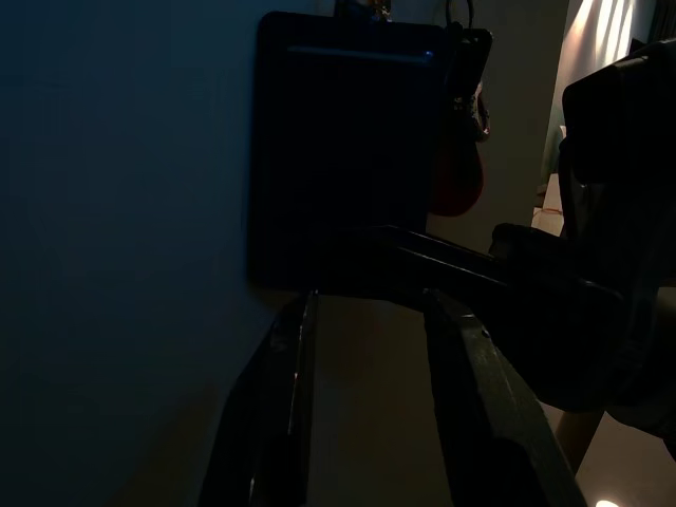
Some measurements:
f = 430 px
which farther the spot at column 622, row 296 or the spot at column 247, row 277 ... spot at column 247, row 277
which farther the spot at column 311, row 312 or the spot at column 301, row 377 ... spot at column 311, row 312
which farther the spot at column 514, row 440 or the spot at column 463, row 108 ... spot at column 463, row 108
distance from camera to the spot at column 227, row 261 (centimetres) ... 17.1
Euclidean the spot at column 514, row 440–the spot at column 311, row 312 (centimetres) ... 5.0
